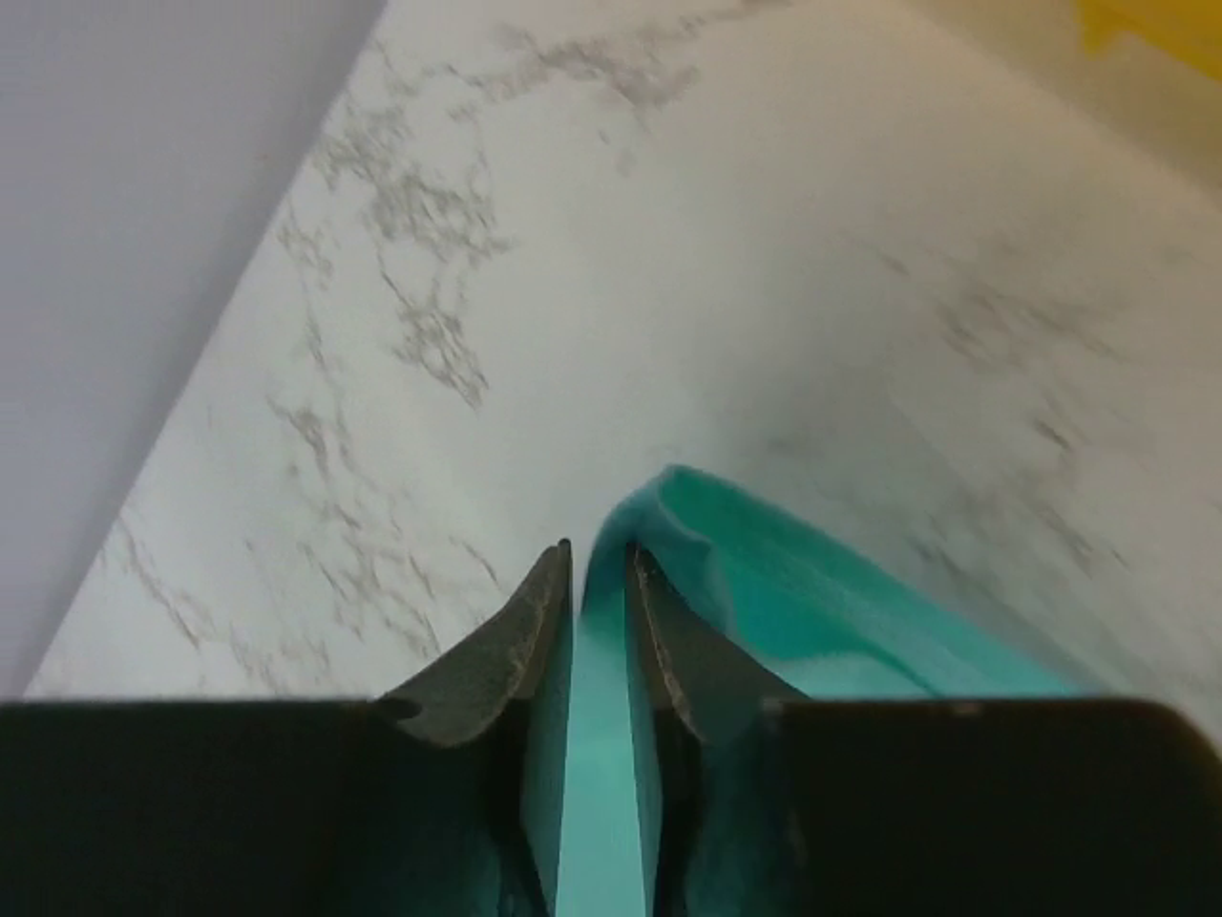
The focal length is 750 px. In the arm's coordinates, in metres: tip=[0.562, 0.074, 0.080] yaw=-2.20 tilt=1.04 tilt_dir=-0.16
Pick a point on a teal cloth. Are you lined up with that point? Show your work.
Teal cloth: at (884, 625)
Where the gripper would land if lowered straight down: (733, 541)
Offset right in the picture ~ 0.041 m
Offset up in the picture ~ -0.016 m
Picture right, in the arm's axes = (cos(yaw), sin(yaw)) = (cos(-2.20), sin(-2.20)) = (-0.589, -0.808)
Picture up, in the arm's axes = (-sin(yaw), cos(yaw)) = (0.808, -0.589)
Move = offset right * picture right + offset up * picture up = 0.041 * (-0.589, -0.808) + (-0.016) * (0.808, -0.589) = (-0.037, -0.024) m
Goal = tip + move = (0.562, 0.074) + (-0.037, -0.024) = (0.525, 0.050) m
Distance to move = sqrt((-0.037)**2 + (-0.024)**2) = 0.044 m
Lined up (within 0.02 m)? 0.044 >= 0.02, so no
